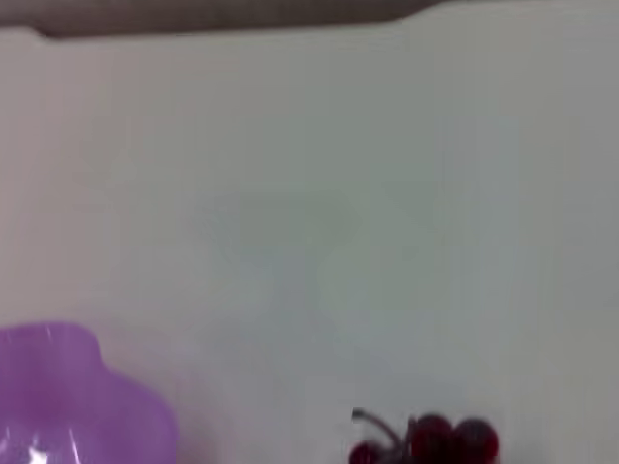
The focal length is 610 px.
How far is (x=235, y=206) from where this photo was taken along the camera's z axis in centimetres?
42.8

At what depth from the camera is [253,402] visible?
332mm

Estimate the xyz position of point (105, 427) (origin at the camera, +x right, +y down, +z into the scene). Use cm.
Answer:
(-10.2, 9.8, 31.0)

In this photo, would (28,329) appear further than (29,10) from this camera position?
No

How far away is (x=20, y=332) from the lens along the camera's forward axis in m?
0.319

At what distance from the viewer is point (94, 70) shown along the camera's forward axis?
1.872 feet

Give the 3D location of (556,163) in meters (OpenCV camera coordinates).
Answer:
(0.159, -0.044, 0.396)

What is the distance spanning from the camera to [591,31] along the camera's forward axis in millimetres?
469

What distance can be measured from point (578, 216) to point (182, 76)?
346 mm

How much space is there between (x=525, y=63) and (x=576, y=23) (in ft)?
0.194

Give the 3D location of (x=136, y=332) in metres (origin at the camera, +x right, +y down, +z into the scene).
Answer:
(-0.106, 0.061, 0.377)

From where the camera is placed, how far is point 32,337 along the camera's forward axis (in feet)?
1.036

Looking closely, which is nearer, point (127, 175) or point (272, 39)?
point (127, 175)

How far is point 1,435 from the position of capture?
1.095 feet

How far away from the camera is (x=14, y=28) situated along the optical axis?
62.3 cm

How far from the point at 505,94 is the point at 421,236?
0.141 m

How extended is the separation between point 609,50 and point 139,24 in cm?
40.3

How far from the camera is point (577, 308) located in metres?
0.330

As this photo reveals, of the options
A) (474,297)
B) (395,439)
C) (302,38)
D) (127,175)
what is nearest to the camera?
(395,439)

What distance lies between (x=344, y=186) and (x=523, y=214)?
0.385 feet

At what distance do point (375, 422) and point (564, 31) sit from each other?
0.342 m

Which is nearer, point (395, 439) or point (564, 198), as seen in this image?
point (395, 439)

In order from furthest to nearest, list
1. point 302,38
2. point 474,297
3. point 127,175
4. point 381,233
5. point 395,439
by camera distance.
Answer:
point 302,38 > point 127,175 > point 381,233 > point 474,297 > point 395,439
